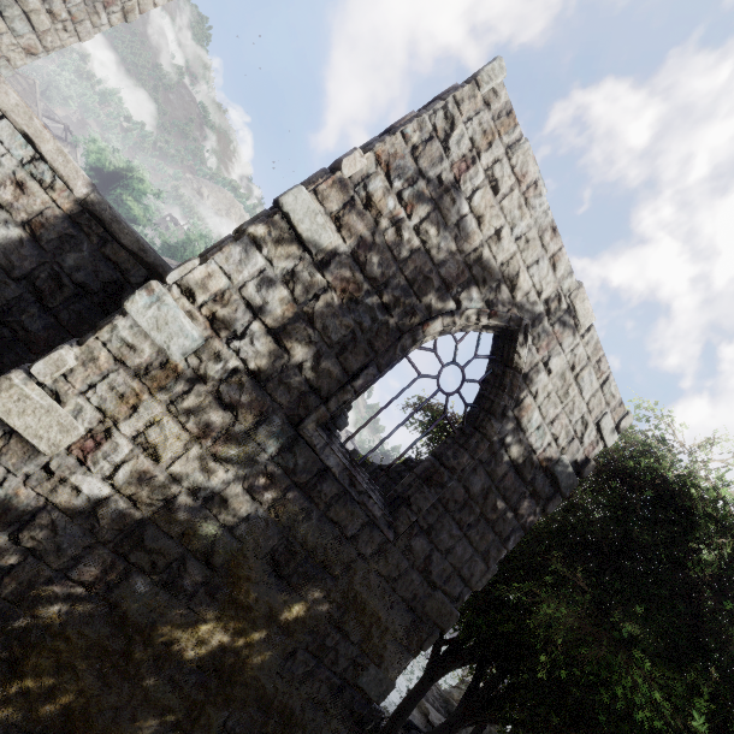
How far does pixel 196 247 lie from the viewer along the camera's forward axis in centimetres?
4587

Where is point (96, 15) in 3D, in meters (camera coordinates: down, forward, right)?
(-6.68, 7.27, -5.12)

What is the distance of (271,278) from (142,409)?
1766 millimetres

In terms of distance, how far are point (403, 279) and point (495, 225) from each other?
59.8 inches

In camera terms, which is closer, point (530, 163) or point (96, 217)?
point (96, 217)

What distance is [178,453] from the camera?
3814 millimetres

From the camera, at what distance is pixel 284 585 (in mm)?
4536

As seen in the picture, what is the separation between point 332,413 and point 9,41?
8.82 metres

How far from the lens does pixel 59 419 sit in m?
3.30

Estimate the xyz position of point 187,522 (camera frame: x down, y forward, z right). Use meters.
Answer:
(1.60, 3.94, -1.85)

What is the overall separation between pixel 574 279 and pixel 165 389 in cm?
564

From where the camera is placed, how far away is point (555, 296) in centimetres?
565

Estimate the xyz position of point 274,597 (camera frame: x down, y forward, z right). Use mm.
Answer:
(2696, 4495, -1080)

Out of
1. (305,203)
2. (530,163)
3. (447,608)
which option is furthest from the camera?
(447,608)

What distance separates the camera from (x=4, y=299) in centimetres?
405

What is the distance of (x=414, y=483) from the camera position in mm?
5272

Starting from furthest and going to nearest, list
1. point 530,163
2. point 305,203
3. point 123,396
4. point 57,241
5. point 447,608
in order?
point 447,608
point 530,163
point 57,241
point 305,203
point 123,396

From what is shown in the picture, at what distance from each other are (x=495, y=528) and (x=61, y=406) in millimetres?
5684

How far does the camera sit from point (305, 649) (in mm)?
4789

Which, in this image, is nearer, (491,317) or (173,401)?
(173,401)

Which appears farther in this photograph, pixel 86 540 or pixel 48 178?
pixel 48 178

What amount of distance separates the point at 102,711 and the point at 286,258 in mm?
4989

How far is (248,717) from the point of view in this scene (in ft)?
15.1
